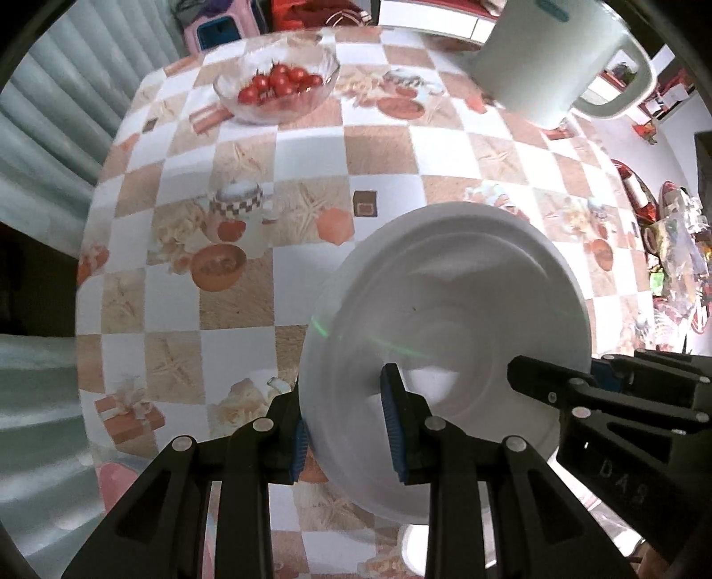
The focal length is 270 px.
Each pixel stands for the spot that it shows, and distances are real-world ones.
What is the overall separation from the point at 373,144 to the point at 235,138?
0.14 metres

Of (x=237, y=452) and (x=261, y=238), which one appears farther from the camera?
(x=261, y=238)

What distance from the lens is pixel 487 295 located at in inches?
4.82

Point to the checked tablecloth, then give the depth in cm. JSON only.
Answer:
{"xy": [311, 147], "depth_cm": 21.8}

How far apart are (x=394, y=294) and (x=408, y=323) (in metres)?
0.02

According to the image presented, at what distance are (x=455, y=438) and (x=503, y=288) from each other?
0.08m

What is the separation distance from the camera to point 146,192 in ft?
0.68

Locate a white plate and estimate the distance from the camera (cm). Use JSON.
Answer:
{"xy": [445, 321], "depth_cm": 12.9}

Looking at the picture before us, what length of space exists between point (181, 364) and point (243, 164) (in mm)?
184

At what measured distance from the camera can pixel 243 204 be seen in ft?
0.69

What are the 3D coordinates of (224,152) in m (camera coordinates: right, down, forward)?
(-0.121, -0.146, 0.216)

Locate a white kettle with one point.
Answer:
(556,54)

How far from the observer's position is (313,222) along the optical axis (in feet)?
0.68

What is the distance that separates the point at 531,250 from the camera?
9.4 cm

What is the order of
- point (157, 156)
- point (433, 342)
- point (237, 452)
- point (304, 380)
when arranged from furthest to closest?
point (157, 156)
point (433, 342)
point (304, 380)
point (237, 452)

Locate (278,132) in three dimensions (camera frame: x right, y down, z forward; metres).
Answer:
(-0.068, -0.163, 0.220)

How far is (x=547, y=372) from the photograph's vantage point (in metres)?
0.10

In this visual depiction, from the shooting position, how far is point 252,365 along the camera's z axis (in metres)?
0.19

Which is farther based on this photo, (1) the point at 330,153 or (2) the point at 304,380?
(1) the point at 330,153

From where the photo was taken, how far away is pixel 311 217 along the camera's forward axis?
0.684 ft
